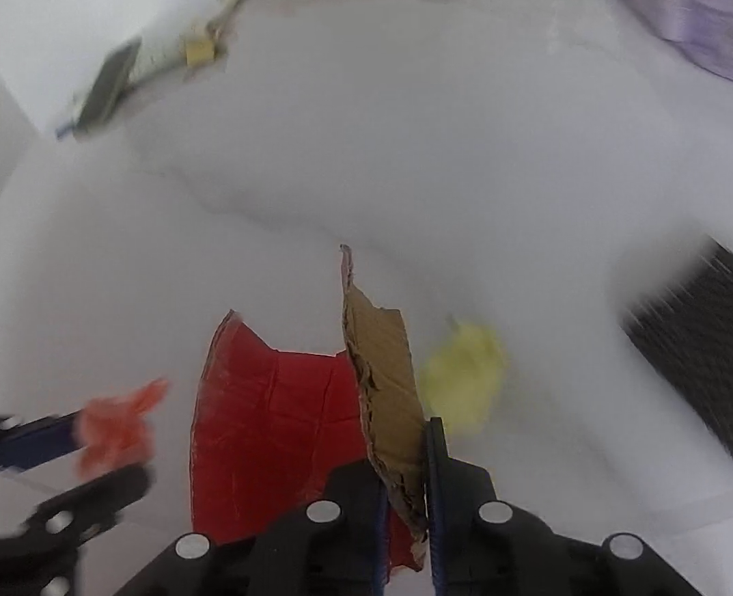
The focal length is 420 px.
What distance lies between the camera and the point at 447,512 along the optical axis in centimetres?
7.9

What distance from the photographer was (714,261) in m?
0.193

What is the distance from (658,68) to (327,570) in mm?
510

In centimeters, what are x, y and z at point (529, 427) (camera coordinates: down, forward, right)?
(6.5, 19.5, 8.2)

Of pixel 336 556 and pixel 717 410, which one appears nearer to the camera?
pixel 336 556

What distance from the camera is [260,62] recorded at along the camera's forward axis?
0.428 metres

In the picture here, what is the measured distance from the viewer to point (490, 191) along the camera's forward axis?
10.68 inches

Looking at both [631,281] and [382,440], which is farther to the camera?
[631,281]

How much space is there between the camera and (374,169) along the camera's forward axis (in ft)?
0.982

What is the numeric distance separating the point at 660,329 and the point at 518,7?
451 mm

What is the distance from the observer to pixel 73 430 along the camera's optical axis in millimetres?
138

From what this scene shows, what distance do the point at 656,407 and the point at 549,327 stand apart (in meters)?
0.077

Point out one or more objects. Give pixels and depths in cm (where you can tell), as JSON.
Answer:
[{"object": "phone", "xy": [108, 80], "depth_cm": 45.7}, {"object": "black mesh sleeve", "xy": [723, 347]}, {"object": "yellow paper ball", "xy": [467, 378], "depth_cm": 19.4}]

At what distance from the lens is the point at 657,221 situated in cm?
23.8

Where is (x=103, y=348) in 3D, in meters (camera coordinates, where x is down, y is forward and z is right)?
(0.034, 0.273, -0.199)

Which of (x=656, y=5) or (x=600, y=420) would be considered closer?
(x=600, y=420)

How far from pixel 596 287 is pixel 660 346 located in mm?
55

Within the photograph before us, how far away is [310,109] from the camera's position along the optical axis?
35.4cm
